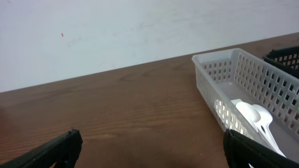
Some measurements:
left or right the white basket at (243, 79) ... Right.
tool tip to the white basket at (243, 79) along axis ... 273 mm.
